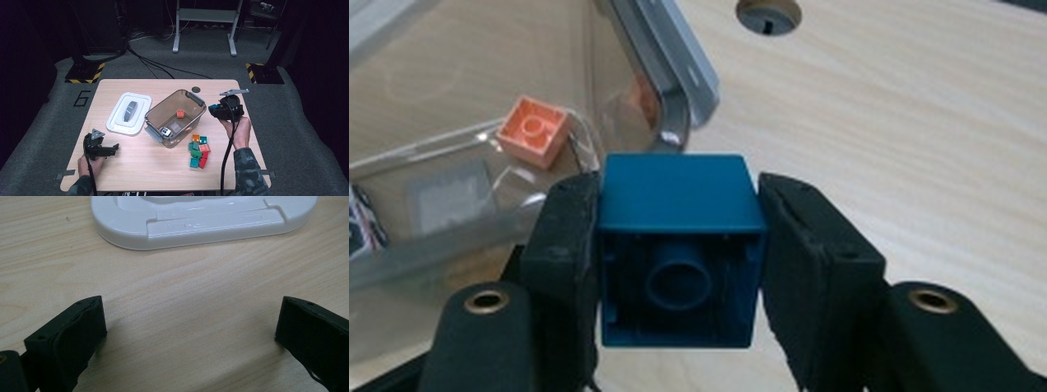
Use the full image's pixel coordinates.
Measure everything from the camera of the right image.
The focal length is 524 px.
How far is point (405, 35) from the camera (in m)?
0.276
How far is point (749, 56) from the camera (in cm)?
37.1
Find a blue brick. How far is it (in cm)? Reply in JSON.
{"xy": [680, 236], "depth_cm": 9.7}
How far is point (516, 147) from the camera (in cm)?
31.7
